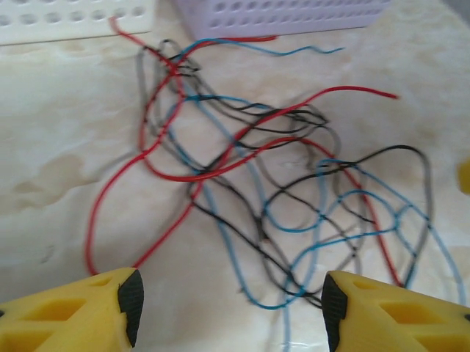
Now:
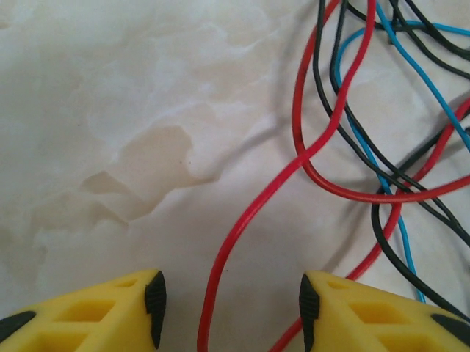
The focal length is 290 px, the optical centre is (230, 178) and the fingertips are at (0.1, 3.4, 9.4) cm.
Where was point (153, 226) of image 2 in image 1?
[60, 208]
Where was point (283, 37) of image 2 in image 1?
[136, 106]
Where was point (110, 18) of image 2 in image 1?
[31, 100]
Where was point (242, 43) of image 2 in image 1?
[113, 110]
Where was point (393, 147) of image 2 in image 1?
[204, 157]
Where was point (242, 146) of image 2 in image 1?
[113, 162]
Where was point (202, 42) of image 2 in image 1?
[89, 110]
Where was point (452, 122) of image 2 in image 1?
[233, 142]
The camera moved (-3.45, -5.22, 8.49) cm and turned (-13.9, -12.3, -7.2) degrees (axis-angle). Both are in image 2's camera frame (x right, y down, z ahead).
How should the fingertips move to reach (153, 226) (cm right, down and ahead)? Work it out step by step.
In image 1: (60, 208)
Lens distortion: small
Without the rotation = (60, 208) rotated by (13.9, 12.3, 7.2) degrees = (136, 121)
Shift in y = 121 − 226 = -105 px
Pixels from centre = 121 − 178 = -57 px
Depth = (focal length × move down − pixels from centre × move ahead) / shift = (290 × (-5.22) − (-57) × 8.49) / (-105) = (-1513.8 − (-483.93)) / (-105) = -1029.87 / (-105) = 9.8 cm
Right of the camera = (x − centre x) × depth / focal length = (153 − 230) × 9.8 / 290 = -2.6 cm
Down from the camera = (y − centre y) × depth / focal length = (226 − 178) × 9.8 / 290 = 1.6 cm
From the fingertips = (right, down, depth) − fingertips = (-2.6, 1.6, 9.8) − (0.1, 3.4, 9.4) = (-2.7, -1.8, 0.4) cm
Is that point where the fingertips would close? maybe
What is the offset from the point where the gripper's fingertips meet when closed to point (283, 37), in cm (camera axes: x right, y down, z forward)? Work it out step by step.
In image 1: (136, 106)
Lens distortion: small
Without the rotation = (136, 106) rotated by (13.9, 12.3, 7.2) degrees = (210, 22)
Shift in x = 210 − 283 = -73 px
Pixels from centre = 210 − 230 = -20 px
Depth = (focal length × move right − pixels from centre × move ahead) / shift = (290 × (-3.45) − (-20) × 8.49) / (-73) = (-1000.5 − (-169.8)) / (-73) = -830.7 / (-73) = 11.4 cm
Right of the camera = (x − centre x) × depth / focal length = (283 − 230) × 11.4 / 290 = 2.1 cm
Down from the camera = (y − centre y) × depth / focal length = (37 − 178) × 11.4 / 290 = -5.5 cm
From the fingertips = (right, down, depth) − fingertips = (2.1, -5.5, 11.4) − (0.1, 3.4, 9.4) = (2.0, -8.9, 2.0) cm
Is that point where the fingertips would close? no
